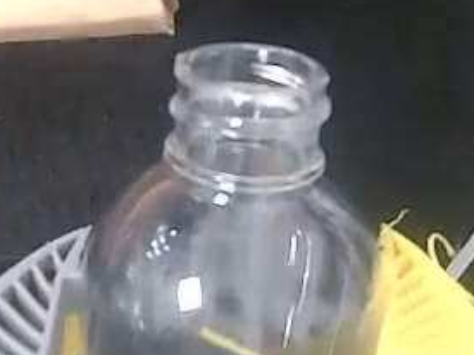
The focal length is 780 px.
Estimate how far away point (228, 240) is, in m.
0.107
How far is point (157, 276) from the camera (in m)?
0.107
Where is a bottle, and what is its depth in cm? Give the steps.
Pixel: (231, 240)
Edge pixels: (87, 305), (374, 305)
Apparent size = 374 - 87 = 287 px
True size ≈ 4.1 cm
Depth = focal length · true size / apparent size = 780 · 4.1 / 287 = 11.1 cm
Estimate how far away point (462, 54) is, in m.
0.174
